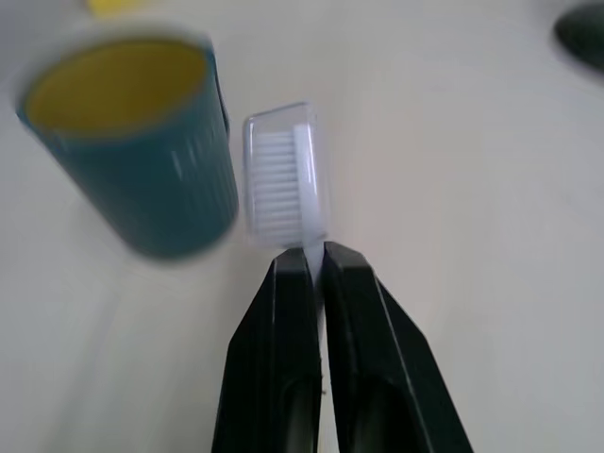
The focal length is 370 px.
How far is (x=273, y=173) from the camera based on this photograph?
10.2 cm

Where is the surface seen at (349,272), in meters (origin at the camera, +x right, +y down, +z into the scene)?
(0.011, 0.010, 0.077)

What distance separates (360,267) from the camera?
0.258 ft

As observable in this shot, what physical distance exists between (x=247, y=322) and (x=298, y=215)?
0.124 ft

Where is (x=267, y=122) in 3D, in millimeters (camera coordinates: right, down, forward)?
(-8, -29, 106)

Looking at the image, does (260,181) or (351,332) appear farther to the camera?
(260,181)

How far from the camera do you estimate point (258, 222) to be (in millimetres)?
100

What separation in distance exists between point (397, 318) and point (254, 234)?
0.149ft

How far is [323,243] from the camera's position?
0.319 ft

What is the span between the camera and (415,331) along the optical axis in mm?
66

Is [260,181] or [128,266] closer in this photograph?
[260,181]

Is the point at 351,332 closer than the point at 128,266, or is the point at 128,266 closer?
the point at 351,332

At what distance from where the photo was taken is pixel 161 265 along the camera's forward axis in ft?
0.687

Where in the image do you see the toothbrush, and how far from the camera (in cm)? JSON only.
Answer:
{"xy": [284, 180], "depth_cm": 10.1}

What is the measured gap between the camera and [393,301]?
7.1cm

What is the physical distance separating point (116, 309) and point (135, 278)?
1.9 centimetres

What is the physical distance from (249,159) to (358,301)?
0.053 metres

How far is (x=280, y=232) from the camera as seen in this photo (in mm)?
99
